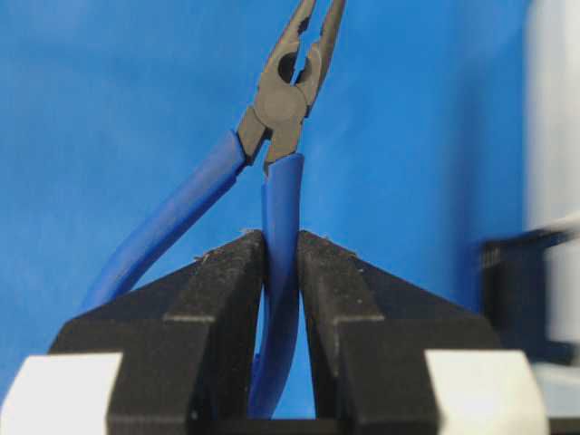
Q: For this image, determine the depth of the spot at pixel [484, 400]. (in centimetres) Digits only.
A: 6.8
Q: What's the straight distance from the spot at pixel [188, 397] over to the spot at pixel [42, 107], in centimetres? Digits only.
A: 25.8
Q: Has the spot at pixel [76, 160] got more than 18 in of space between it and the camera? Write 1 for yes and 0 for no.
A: 0
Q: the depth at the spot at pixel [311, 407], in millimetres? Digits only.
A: 258
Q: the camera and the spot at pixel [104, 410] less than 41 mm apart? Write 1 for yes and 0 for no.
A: 0
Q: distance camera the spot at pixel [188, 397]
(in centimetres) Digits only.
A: 7.1
